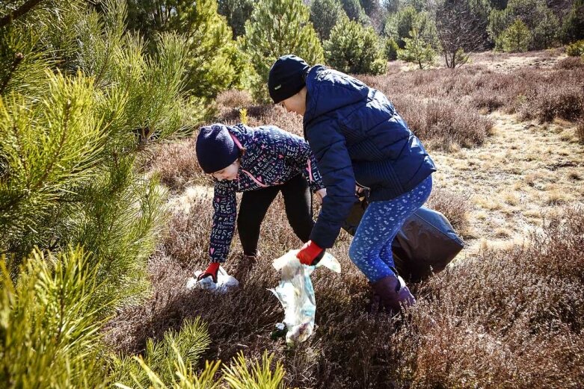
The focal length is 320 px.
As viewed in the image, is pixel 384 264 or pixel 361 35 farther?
pixel 361 35

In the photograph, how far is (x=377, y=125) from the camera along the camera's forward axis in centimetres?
168

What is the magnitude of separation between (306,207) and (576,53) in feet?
71.7

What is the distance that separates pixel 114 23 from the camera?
48.1 inches

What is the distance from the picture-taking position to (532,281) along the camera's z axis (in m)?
2.39

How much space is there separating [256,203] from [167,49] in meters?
1.54

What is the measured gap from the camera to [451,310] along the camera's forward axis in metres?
2.19

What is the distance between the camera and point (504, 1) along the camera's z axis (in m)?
36.1

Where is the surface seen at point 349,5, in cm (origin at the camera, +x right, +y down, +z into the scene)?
(805, -2644, 4431)

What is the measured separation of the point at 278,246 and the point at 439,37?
23.9 meters

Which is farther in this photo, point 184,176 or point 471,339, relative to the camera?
point 184,176

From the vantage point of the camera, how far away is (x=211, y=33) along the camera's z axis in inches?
271

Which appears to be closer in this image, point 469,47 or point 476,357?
point 476,357

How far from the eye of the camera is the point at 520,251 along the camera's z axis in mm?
2777

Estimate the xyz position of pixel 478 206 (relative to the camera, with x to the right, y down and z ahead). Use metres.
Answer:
(2.40, 0.15, 4.07)

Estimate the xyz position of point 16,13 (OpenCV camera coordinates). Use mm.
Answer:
(-773, -507, 888)

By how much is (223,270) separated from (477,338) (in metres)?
1.85

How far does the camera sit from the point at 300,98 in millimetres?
1751

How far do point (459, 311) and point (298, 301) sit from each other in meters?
1.20

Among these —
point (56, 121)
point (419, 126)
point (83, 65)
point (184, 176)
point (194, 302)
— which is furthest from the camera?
point (419, 126)

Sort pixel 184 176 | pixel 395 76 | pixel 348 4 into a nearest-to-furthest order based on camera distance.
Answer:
pixel 184 176
pixel 395 76
pixel 348 4

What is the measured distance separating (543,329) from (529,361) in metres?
0.49

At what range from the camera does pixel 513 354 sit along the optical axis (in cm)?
177
